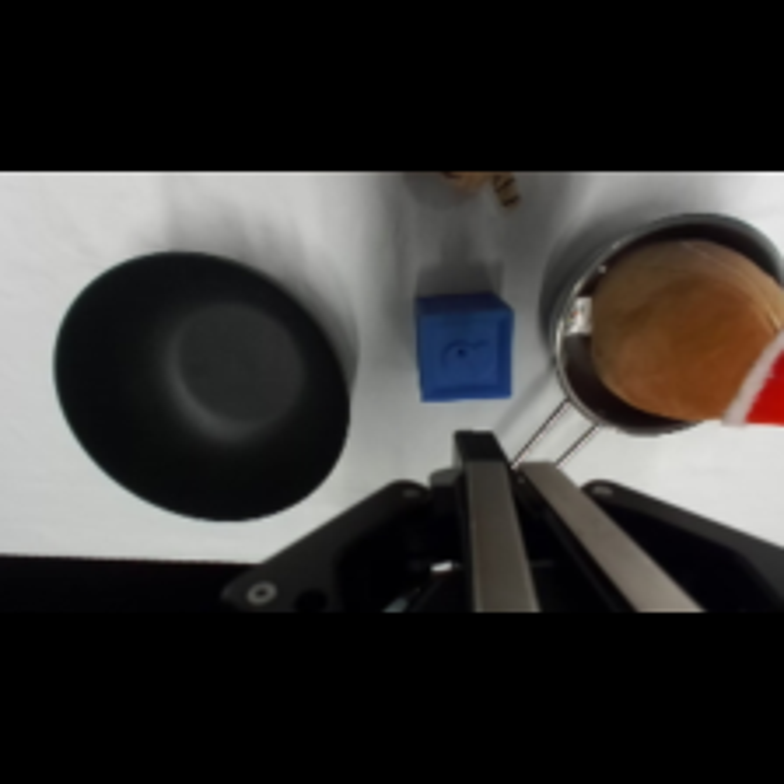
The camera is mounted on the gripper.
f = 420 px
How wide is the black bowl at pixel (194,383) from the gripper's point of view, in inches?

6.9

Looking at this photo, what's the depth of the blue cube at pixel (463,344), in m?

0.255

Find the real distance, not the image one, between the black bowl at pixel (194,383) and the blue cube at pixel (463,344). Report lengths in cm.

20.2

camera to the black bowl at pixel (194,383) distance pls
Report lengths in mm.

316

